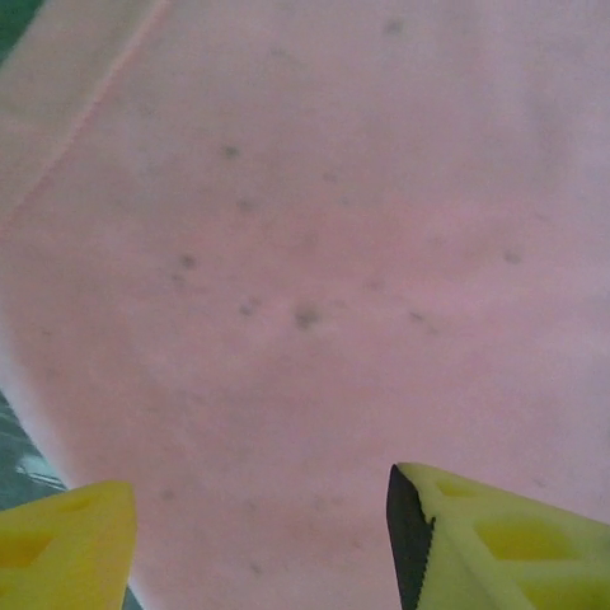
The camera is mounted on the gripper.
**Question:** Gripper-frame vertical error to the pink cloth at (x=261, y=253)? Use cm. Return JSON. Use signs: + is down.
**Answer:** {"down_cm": -2.7}

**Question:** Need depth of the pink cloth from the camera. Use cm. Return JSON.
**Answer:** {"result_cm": 13.1}

